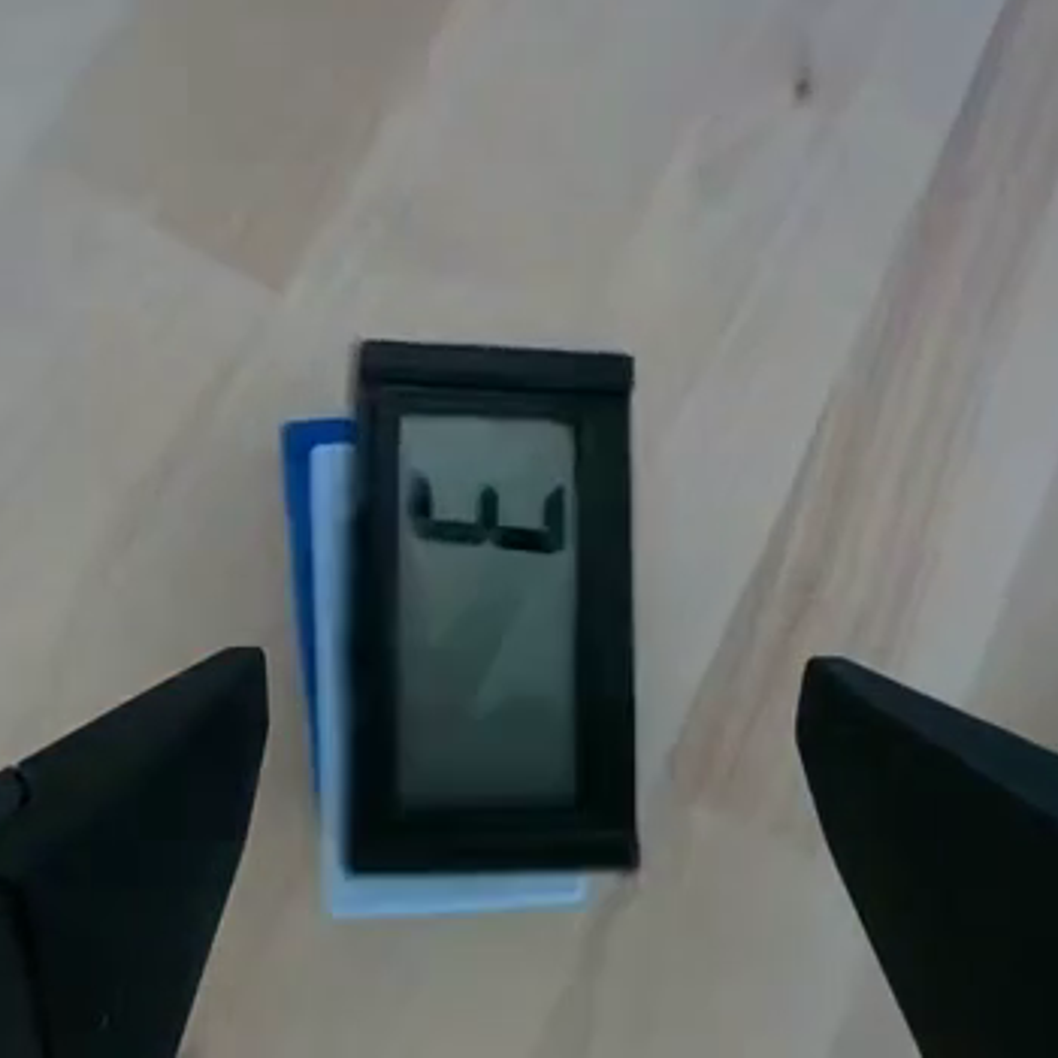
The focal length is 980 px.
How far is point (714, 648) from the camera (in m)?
0.172
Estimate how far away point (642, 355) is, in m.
0.176
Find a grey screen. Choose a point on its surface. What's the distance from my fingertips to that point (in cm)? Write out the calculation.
Where the fingertips would meet: pixel (529, 695), depth ≈ 11.0 cm
Grey screen: pixel (491, 603), depth ≈ 12.0 cm
Forward = object depth − fingertip depth = 12.0 − 11.0 = 1.0 cm
Right of the fingertips ≈ -0.4 cm
Down from the fingertips ≈ -0.9 cm
Distance = √(forward² + right² + down²) = √(1.0² + (-0.4)² + (-0.9)²) = 1.4 cm
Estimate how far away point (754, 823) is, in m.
0.169
